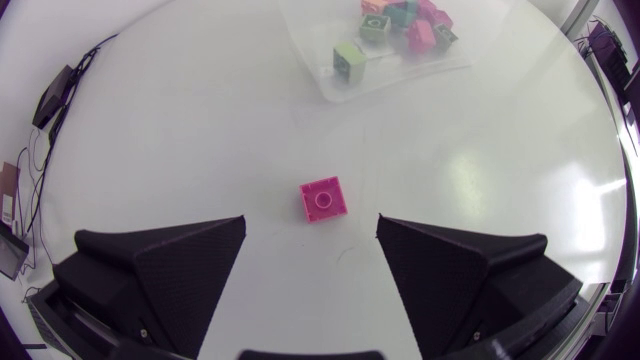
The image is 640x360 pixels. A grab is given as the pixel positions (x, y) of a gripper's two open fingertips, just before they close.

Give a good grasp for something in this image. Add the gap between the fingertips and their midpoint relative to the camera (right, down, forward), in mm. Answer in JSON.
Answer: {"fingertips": [[333, 89], [376, 66]], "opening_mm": 59, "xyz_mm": [48, -91, 225]}

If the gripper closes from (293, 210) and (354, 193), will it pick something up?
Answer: Yes

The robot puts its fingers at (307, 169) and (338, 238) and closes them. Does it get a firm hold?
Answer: Yes

